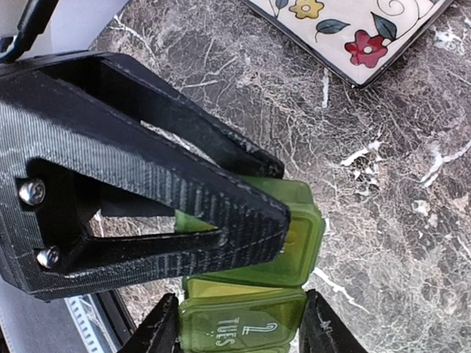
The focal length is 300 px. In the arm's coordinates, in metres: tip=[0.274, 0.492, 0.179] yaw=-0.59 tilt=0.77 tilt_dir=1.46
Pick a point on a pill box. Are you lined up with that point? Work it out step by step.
Pill box: pixel (248, 321)
Spot straight below the gripper: (241, 306)
Gap right in the picture ~ 0.007 m
Gap up in the picture ~ -0.001 m
Picture right, in the arm's axes = (cos(yaw), sin(yaw)) = (cos(-0.59), sin(-0.59)) = (0.831, -0.556)
Picture up, in the arm's axes = (-sin(yaw), cos(yaw)) = (0.556, 0.831)
Move = gap right * picture right + gap up * picture up = 0.007 * (0.831, -0.556) + (-0.001) * (0.556, 0.831) = (0.005, -0.005) m
Target = tip + move = (0.274, 0.492) + (0.005, -0.005) = (0.279, 0.487) m
Distance to move = sqrt(0.005**2 + (-0.005)**2) = 0.007 m
Lined up (within 0.02 m)? 0.007 < 0.02, so yes
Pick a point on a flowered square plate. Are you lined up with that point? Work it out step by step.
Flowered square plate: pixel (361, 9)
Spot straight below the gripper: (241, 306)
Gap right in the picture ~ 0.063 m
Gap up in the picture ~ 0.225 m
Picture right, in the arm's axes = (cos(yaw), sin(yaw)) = (cos(-0.59), sin(-0.59)) = (0.831, -0.556)
Picture up, in the arm's axes = (-sin(yaw), cos(yaw)) = (0.556, 0.831)
Move = gap right * picture right + gap up * picture up = 0.063 * (0.831, -0.556) + 0.225 * (0.556, 0.831) = (0.177, 0.152) m
Target = tip + move = (0.274, 0.492) + (0.177, 0.152) = (0.451, 0.644) m
Distance to move = sqrt(0.177**2 + 0.152**2) = 0.233 m
Lined up (within 0.02 m)? 0.233 >= 0.02, so no
